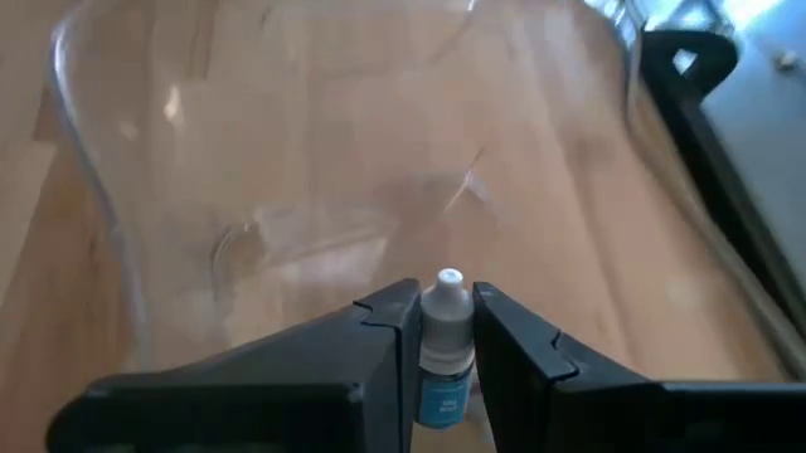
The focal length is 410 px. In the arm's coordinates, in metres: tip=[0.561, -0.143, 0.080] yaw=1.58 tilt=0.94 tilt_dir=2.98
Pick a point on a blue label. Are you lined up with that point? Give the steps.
Blue label: pixel (443, 400)
Where the gripper would land if lowered straight down: (450, 295)
Gap right in the picture ≈ -0.001 m
Gap up in the picture ≈ -0.026 m
Picture right, in the arm's axes = (cos(yaw), sin(yaw)) = (cos(1.58), sin(1.58)) = (-0.009, 1.000)
Picture up, in the arm's axes = (-sin(yaw), cos(yaw)) = (-1.000, -0.009)
Move = gap right · picture right + gap up · picture up = -0.001 · (-0.009, 1.000) + (-0.026) · (-1.000, -0.009) = (0.026, -0.001) m
New position = tip + move = (0.561, -0.143) + (0.026, -0.001) = (0.587, -0.144) m
Distance to move = √(0.026² + (-0.001)²) = 0.026 m
Lined up (within 0.02 m)? 0.026 ≥ 0.02, so no
